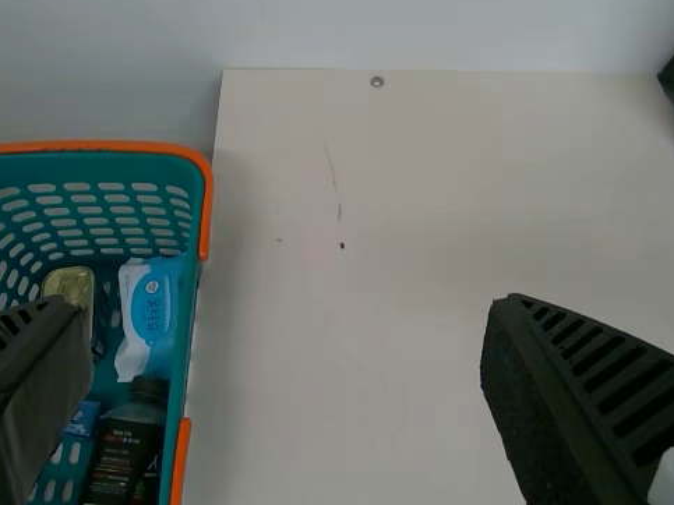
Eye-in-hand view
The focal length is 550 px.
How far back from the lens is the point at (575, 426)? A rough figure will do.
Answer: 8cm.
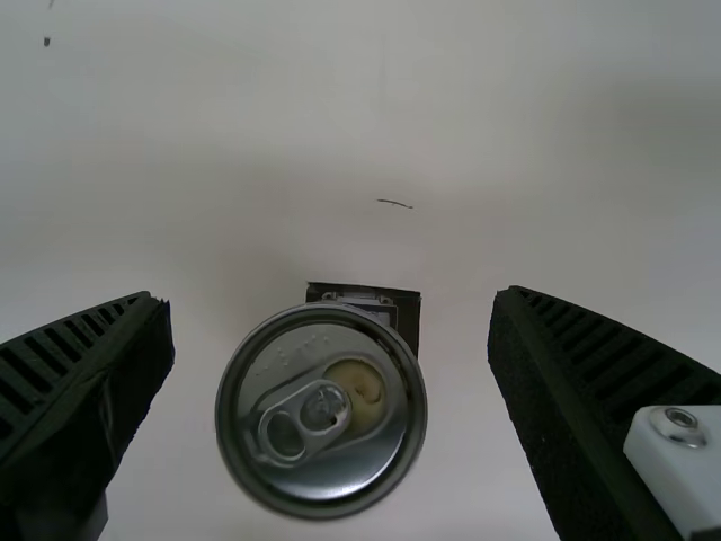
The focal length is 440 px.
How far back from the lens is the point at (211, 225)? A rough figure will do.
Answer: 28cm.
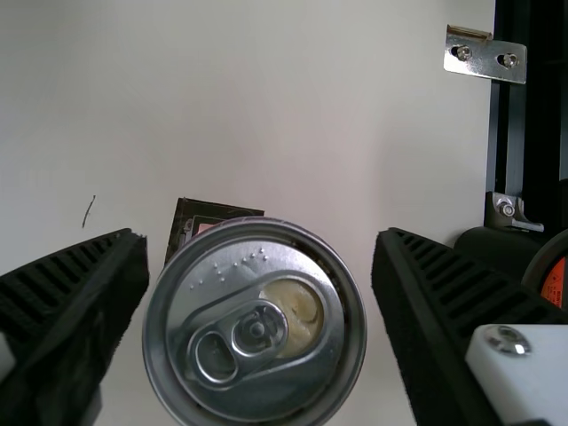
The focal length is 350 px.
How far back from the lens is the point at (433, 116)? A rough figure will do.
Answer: 26cm.
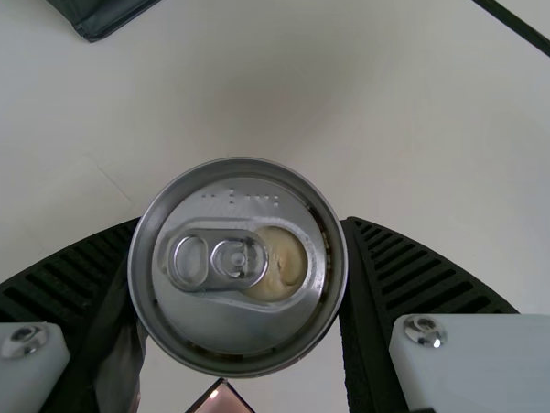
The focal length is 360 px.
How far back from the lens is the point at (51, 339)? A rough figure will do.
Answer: 7cm.
